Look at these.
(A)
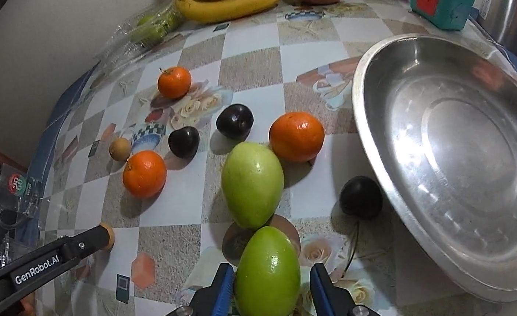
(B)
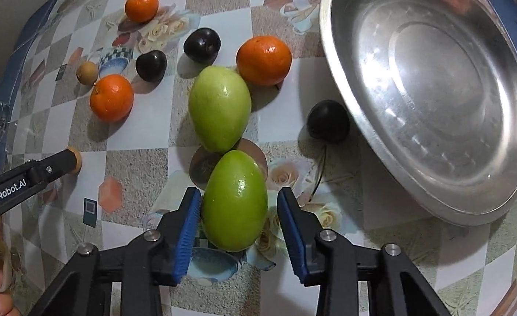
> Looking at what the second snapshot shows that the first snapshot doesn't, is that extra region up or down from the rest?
down
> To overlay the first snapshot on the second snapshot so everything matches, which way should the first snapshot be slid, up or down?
up
